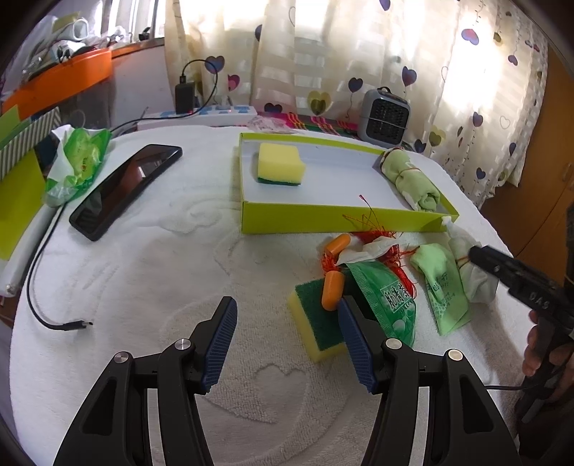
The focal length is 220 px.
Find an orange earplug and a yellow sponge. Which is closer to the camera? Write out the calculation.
Orange earplug: at (332, 290), depth ≈ 12.6 cm
Yellow sponge: at (280, 168), depth ≈ 22.2 cm
Depths: 12.6 < 22.2
Closer: orange earplug
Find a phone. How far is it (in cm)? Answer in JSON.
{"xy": [126, 189], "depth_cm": 19.0}
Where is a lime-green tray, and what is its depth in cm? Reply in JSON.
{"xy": [323, 218], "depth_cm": 18.9}
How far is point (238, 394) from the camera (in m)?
0.109
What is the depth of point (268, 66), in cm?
37.9
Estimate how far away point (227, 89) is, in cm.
41.0
